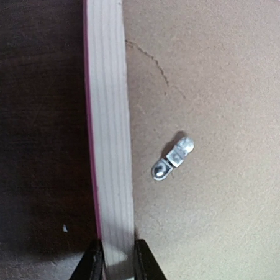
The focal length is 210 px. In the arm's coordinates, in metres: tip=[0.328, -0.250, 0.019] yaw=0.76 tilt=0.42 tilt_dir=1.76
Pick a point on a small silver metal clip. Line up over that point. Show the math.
Small silver metal clip: pixel (173, 159)
Where the gripper would land: (118, 248)
Error right in the picture ~ 0.029 m
Error up in the picture ~ 0.043 m
Picture right, in the arm's axes = (cos(yaw), sin(yaw)) = (cos(0.76), sin(0.76)) = (0.725, 0.689)
Picture up, in the arm's axes = (-sin(yaw), cos(yaw)) = (-0.689, 0.725)
Move = error right * picture right + error up * picture up = 0.029 * (0.725, 0.689) + 0.043 * (-0.689, 0.725) = (-0.009, 0.051) m
Target = tip + move = (0.328, -0.250) + (-0.009, 0.051) = (0.319, -0.199) m
Length of the move = sqrt((-0.009)**2 + 0.051**2) = 0.052 m
Lined up before moving (within 0.02 m)? 0.052 >= 0.02, so no
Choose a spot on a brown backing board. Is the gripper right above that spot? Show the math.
Brown backing board: pixel (223, 78)
Where the gripper would land: (118, 248)
Error right in the picture ~ 0.058 m
Error up in the picture ~ 0.086 m
Picture right, in the arm's axes = (cos(yaw), sin(yaw)) = (cos(0.76), sin(0.76)) = (0.725, 0.689)
Picture up, in the arm's axes = (-sin(yaw), cos(yaw)) = (-0.689, 0.725)
Move = error right * picture right + error up * picture up = 0.058 * (0.725, 0.689) + 0.086 * (-0.689, 0.725) = (-0.017, 0.102) m
Target = tip + move = (0.328, -0.250) + (-0.017, 0.102) = (0.311, -0.148) m
Length of the move = sqrt((-0.017)**2 + 0.102**2) = 0.103 m
Lined up (within 0.02 m)? 0.103 >= 0.02, so no
